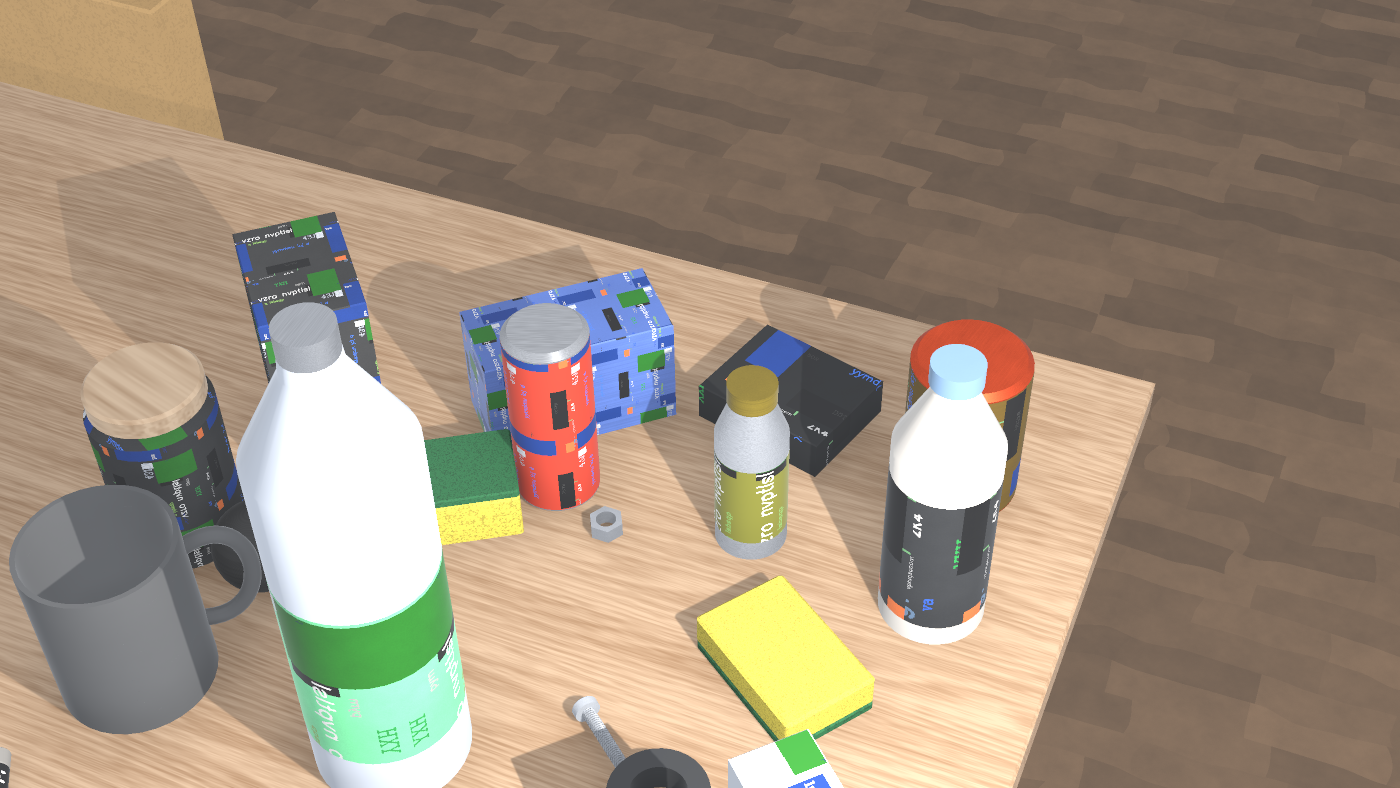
**Estimate, in the real 3D scene, the distance from the bolt near column 596, row 725 to the box near column 806, row 395. (Unit: m) Roughly is fine. Digits only.**
0.28

**Checking: how far is the bolt near column 596, row 725 from my camera right now, in m? Roughly is fine. Digits only.**
1.01

**what is distance of the box near column 806, row 395 to the camera
(Unit: m) Roughly is fine. Digits only.**
1.17

